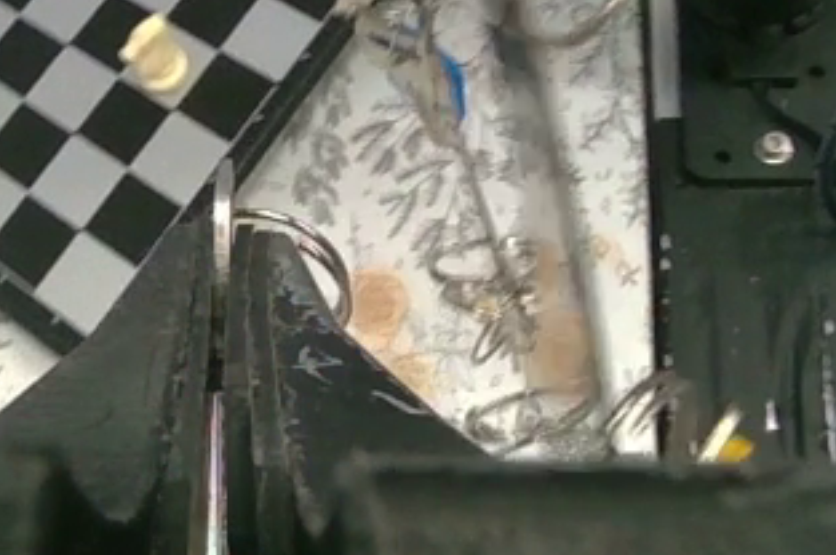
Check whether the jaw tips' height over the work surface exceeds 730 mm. no
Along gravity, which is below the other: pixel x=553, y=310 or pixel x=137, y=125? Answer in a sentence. Pixel x=553, y=310 is lower.
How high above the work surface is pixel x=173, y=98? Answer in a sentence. It's 20 mm up.
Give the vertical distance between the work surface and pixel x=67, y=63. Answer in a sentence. It's 21 mm up.
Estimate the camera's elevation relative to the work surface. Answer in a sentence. It's 486 mm up.
